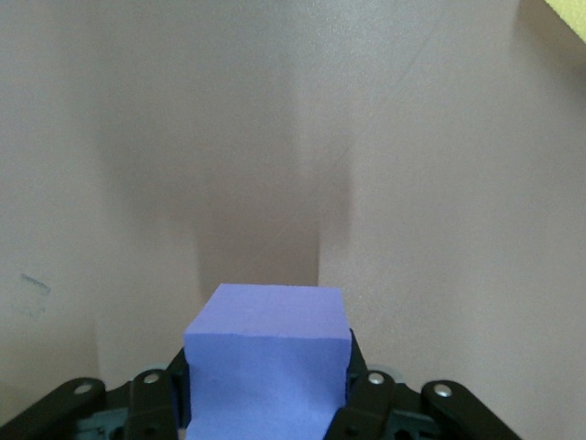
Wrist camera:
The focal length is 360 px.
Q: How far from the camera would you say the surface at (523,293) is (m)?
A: about 0.219 meters
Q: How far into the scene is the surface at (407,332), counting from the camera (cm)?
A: about 22.3 centimeters
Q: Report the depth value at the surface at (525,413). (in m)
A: about 0.231 meters
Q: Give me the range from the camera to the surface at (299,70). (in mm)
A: about 202 millimeters
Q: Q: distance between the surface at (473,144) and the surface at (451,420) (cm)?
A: about 16.3 centimeters
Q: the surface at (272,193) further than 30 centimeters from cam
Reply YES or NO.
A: NO
